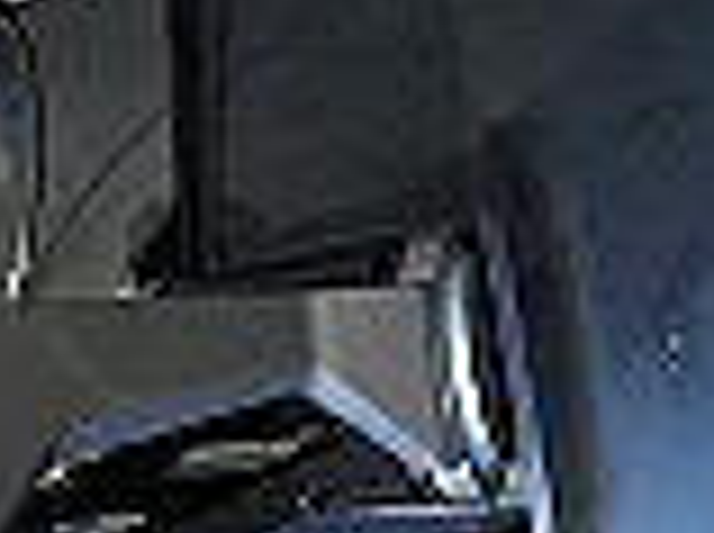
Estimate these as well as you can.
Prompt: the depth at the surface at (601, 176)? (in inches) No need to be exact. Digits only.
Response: 16

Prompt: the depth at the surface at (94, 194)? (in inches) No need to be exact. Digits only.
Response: 20

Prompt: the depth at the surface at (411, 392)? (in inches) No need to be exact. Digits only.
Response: 12

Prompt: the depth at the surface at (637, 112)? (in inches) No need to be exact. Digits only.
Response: 15

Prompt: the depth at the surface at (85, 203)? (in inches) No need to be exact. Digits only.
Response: 20

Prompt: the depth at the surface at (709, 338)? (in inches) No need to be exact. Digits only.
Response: 14

